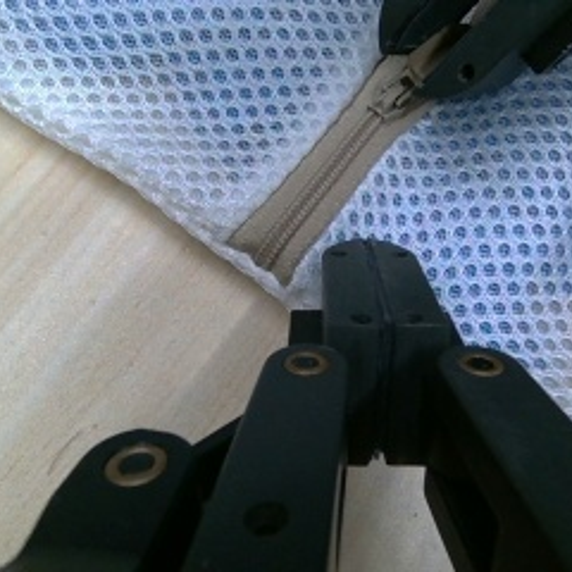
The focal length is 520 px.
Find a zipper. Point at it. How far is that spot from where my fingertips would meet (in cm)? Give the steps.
Where the fingertips would meet: pixel (375, 295), depth ~ 11.2 cm
Zipper: pixel (275, 237), depth ~ 11.1 cm
Ahead = object depth - fingertip depth = 11.1 - 11.2 = -0.1 cm
Right of the fingertips ~ -2.1 cm
Down from the fingertips ~ -1.3 cm
Distance = sqrt(ahead**2 + right**2 + down**2) = sqrt((-0.1)**2 + (-2.1)**2 + (-1.3)**2) = 2.5 cm
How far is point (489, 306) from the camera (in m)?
0.102
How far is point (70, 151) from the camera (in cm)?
11.7
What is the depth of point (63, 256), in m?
0.109
